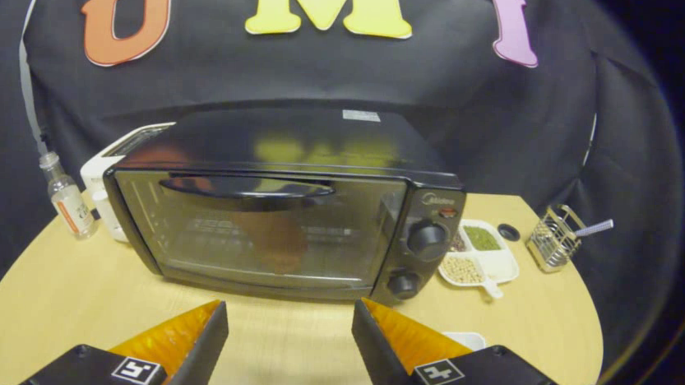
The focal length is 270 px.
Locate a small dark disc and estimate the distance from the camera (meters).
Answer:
(508, 232), 0.453 meters

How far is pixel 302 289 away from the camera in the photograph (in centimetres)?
28.1

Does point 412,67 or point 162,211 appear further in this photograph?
point 412,67

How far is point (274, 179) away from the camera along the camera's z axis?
0.640 feet

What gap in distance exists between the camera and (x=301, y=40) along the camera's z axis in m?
0.470

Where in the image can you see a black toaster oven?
(288,211)

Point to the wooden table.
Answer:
(33, 297)

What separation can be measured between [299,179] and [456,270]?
295 millimetres

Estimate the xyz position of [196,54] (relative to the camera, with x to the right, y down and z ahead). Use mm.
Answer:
(-300, -358, 440)

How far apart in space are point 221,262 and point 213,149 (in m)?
0.141

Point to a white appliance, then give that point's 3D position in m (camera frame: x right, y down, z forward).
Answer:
(94, 169), at (-0.346, -0.045, 0.249)

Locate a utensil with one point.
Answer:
(555, 238)

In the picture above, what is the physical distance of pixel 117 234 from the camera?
30.9cm

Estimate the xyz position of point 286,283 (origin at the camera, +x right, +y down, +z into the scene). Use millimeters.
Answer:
(-60, 116, 275)

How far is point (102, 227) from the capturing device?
354 millimetres

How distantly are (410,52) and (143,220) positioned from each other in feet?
1.998

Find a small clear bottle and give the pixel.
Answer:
[67, 200]

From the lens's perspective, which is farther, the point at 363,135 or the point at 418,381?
the point at 363,135

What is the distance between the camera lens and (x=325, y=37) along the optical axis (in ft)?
1.547

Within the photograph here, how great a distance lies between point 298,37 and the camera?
0.465m

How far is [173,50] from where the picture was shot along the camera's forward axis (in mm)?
418

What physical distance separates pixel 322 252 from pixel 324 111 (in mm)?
240

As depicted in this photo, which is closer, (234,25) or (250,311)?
(250,311)
